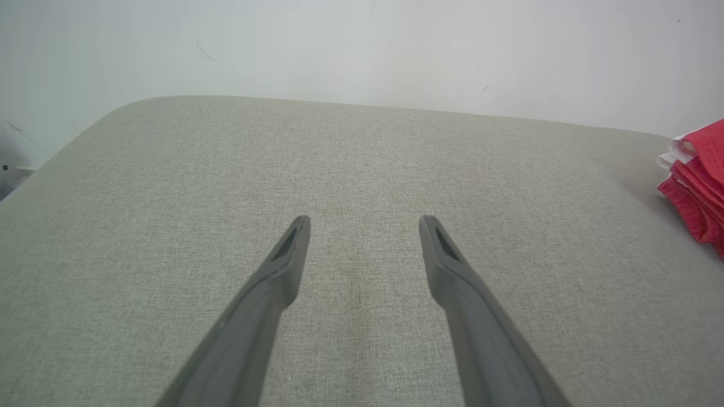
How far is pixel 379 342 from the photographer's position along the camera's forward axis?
6.50 inches

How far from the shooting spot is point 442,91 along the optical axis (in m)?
0.58

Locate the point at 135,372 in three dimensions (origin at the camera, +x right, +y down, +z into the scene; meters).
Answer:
(-0.121, 0.095, 0.141)

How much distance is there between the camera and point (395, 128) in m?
0.35

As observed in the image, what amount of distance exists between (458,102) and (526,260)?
0.47m

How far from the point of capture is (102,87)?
0.51 metres

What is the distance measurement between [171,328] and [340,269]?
0.349 feet

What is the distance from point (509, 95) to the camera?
597 millimetres

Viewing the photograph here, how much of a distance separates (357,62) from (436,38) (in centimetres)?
15.7

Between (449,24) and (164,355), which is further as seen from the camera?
(449,24)

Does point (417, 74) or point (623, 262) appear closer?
point (623, 262)

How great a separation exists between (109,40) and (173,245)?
52.6 cm

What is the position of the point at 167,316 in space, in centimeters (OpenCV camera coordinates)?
(-11.6, 7.2, 16.1)

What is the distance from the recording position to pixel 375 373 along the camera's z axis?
0.15 m

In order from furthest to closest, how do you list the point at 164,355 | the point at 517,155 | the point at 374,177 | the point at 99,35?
the point at 99,35 > the point at 517,155 > the point at 374,177 > the point at 164,355

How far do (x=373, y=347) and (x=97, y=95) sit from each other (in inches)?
27.85

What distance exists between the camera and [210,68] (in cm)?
51.2

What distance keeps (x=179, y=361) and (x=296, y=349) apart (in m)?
0.06

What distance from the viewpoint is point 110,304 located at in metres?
0.16

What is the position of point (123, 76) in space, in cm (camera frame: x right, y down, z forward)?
(-45.7, -23.2, 50.6)

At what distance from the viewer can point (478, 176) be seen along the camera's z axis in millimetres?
284

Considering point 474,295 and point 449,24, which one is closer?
point 474,295

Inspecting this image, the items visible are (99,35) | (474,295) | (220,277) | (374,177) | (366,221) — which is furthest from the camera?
(99,35)
